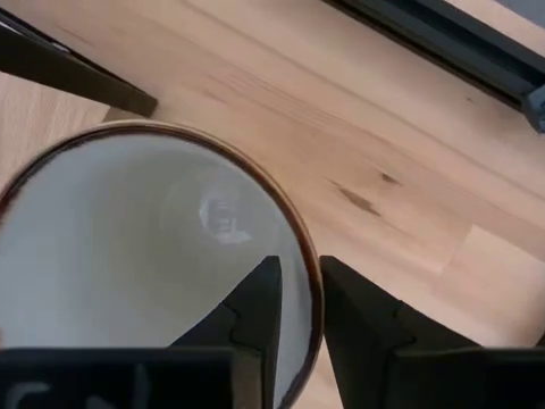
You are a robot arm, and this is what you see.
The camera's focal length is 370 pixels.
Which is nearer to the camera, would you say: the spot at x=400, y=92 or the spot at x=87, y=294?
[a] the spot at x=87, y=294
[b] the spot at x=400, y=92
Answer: [a] the spot at x=87, y=294
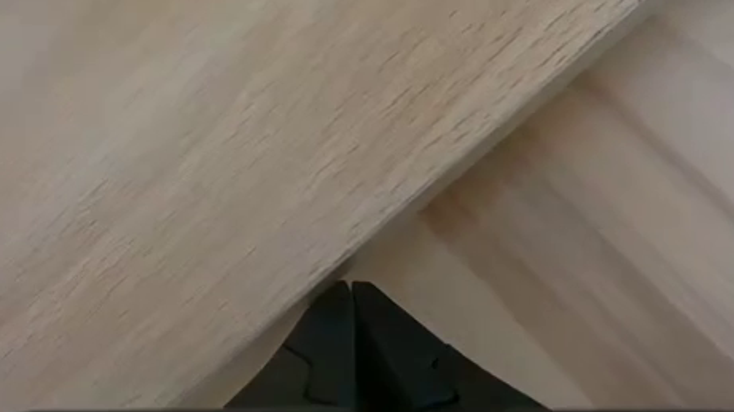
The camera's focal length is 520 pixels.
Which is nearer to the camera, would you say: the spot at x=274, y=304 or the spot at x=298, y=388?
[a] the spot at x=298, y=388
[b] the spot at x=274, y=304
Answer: [a] the spot at x=298, y=388
